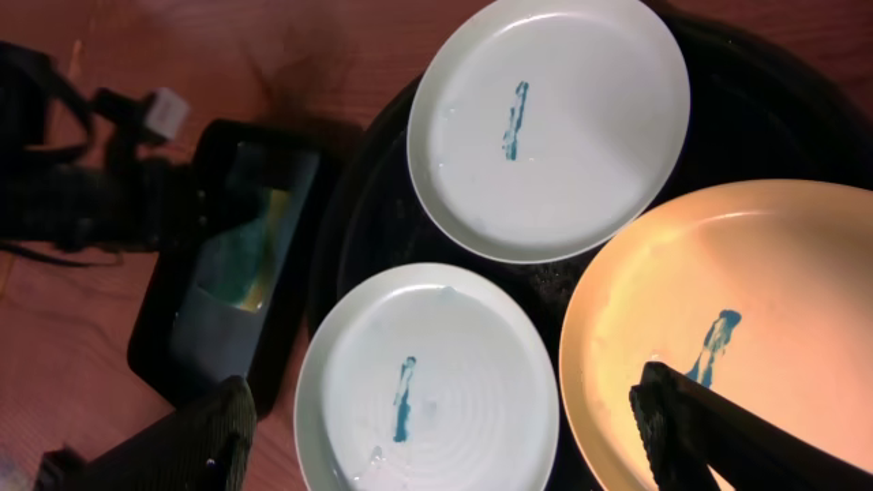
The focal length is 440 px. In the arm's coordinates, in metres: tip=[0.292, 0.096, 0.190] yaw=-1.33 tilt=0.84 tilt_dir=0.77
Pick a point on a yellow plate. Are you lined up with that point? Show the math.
Yellow plate: at (726, 288)
Spot straight below the gripper: (592, 381)
Gap right in the picture ≈ 0.071 m
Gap up in the picture ≈ 0.047 m
Picture right, in the arm's axes = (cos(yaw), sin(yaw)) = (cos(-1.33), sin(-1.33)) = (0.238, -0.971)
Picture up, in the arm's axes = (-sin(yaw), cos(yaw)) = (0.971, 0.238)
Move = gap right * picture right + gap up * picture up = 0.071 * (0.238, -0.971) + 0.047 * (0.971, 0.238) = (0.063, -0.058) m
Target = tip + move = (0.292, 0.096) + (0.063, -0.058) = (0.355, 0.038) m
Distance to move = sqrt(0.063^2 + (-0.058)^2) = 0.086 m
Lined up (within 0.02 m)? 0.086 >= 0.02, so no
